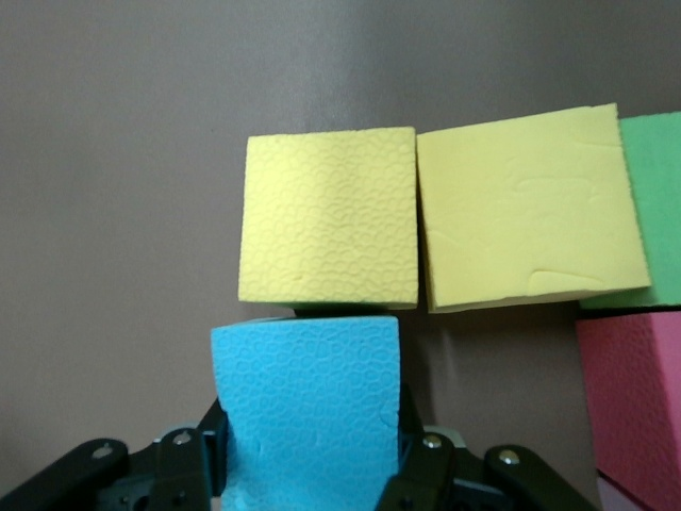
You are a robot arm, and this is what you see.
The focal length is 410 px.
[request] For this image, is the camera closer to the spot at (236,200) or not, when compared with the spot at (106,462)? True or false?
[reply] false
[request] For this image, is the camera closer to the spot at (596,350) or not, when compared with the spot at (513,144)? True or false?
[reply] false
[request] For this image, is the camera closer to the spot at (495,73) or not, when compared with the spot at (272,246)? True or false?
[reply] false
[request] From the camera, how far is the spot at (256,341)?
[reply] 13.0 centimeters
